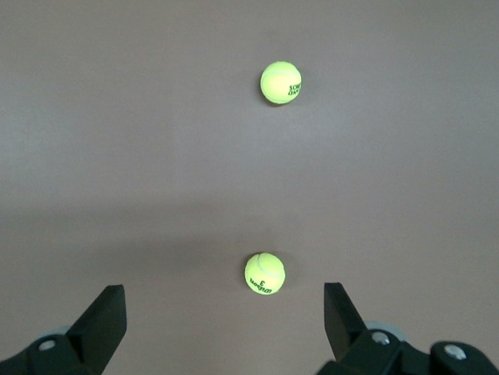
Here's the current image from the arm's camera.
I want to know how far the yellow-green tennis ball seen at (281, 79) is from the camera. (in centimeters) Just the number.
Answer: 52.5
How broad is the yellow-green tennis ball seen at (281, 79) (centimeters)? Just the number.
Answer: 6.4
